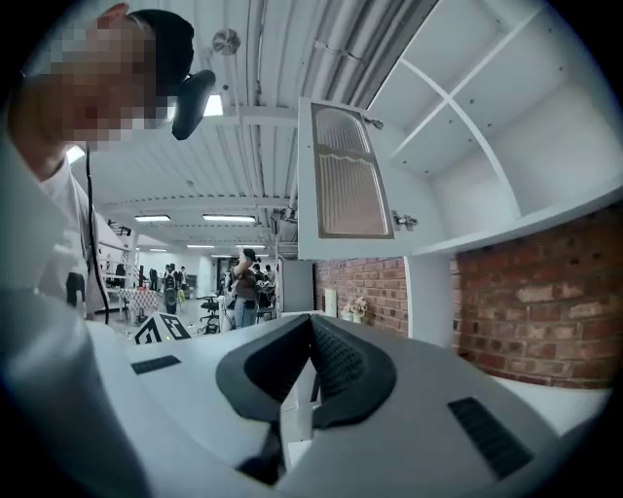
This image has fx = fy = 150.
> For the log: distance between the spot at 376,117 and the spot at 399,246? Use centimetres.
58.1 cm
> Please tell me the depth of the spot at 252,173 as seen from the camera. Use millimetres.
2243 mm
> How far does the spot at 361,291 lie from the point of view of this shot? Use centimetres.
112.2 cm
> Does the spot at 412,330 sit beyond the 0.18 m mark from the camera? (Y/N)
Y
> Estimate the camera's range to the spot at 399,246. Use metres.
0.369 m
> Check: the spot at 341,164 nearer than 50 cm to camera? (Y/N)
Y
